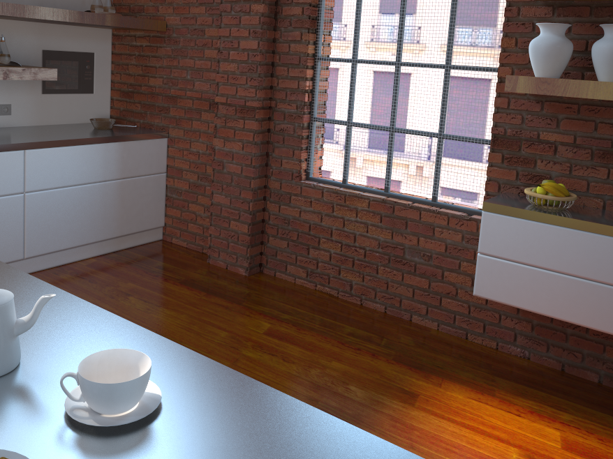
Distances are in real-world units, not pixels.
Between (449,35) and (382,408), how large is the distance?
1.99m

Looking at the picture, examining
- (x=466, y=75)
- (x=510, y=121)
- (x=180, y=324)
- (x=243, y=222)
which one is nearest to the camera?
(x=510, y=121)

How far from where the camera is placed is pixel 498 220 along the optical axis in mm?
2971

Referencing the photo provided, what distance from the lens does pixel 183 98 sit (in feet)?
14.9

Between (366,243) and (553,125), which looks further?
(366,243)

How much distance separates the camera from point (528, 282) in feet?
9.67

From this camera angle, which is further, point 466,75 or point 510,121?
point 466,75

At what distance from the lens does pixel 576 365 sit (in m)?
3.25

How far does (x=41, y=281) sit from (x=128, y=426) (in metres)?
0.68

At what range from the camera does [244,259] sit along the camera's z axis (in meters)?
4.27

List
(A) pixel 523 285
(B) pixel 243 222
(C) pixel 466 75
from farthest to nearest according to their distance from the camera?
(C) pixel 466 75
(B) pixel 243 222
(A) pixel 523 285

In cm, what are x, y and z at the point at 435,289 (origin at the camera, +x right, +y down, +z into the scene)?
(74, 34, 361)

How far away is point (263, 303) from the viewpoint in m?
3.85

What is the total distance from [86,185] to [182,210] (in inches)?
31.4

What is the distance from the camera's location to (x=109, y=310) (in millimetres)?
3592

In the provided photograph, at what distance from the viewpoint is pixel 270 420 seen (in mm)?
1054

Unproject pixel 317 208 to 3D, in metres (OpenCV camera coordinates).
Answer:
(0.07, -0.14, 3.99)

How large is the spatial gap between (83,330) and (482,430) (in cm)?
196

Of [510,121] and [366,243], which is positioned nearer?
[510,121]

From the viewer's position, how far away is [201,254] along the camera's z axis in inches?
182

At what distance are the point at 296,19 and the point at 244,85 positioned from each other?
1.83ft

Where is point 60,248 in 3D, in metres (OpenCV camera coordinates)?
(-1.65, 0.13, 4.15)

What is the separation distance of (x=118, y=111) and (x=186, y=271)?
161 centimetres
